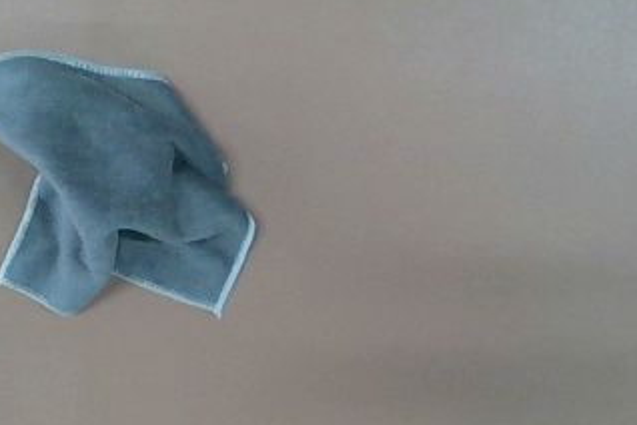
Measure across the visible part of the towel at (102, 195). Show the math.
Physical span ≈ 15.9 cm
Edge pixels: (101, 288), (104, 67)
Span in the image = √((104 − 101)² + (288 − 67)²) = 221 px
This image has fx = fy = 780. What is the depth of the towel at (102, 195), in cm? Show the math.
Depth = focal length × physical span / span in the image = 780 × 15.9 / 221 = 56.1 cm
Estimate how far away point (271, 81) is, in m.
0.566
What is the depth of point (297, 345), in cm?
61.1
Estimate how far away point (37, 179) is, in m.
0.570
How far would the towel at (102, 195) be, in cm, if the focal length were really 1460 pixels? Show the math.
Depth = focal length × physical span / span in the image = 1460 × 15.9 / 221 = 105.0 cm
